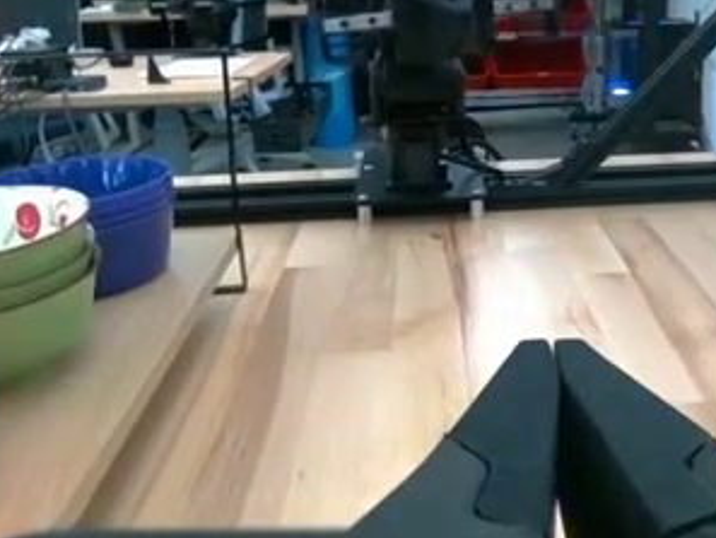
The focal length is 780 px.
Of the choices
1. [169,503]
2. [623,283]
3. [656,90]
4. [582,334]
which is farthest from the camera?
[656,90]

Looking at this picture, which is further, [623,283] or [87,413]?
[623,283]

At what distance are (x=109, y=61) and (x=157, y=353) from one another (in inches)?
82.97

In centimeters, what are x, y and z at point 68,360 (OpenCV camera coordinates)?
(-15.5, 5.0, 45.9)

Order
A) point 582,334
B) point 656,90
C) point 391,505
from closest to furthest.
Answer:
point 391,505
point 582,334
point 656,90

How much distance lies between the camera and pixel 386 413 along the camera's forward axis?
1.493 ft

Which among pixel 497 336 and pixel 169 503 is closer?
pixel 169 503

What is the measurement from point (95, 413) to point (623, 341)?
31.7 cm

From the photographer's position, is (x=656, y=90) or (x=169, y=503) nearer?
(x=169, y=503)

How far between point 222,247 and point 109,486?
22.4 cm

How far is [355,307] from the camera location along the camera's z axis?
1.944ft

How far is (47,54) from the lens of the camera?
2.24 m

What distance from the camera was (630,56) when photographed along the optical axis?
139.95 inches

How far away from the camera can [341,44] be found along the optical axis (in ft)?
1.97

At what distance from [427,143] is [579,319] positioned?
0.28m

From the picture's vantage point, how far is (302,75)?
301.7 centimetres

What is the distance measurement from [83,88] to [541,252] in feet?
5.47

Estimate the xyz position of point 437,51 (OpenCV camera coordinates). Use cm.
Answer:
(5.8, -15.4, 54.8)

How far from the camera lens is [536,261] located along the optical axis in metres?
0.64

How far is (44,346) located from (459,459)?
0.39 metres

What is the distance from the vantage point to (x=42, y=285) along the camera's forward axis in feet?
1.34

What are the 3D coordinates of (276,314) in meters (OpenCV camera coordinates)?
(-0.057, 0.033, 0.593)

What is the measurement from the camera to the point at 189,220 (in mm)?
796
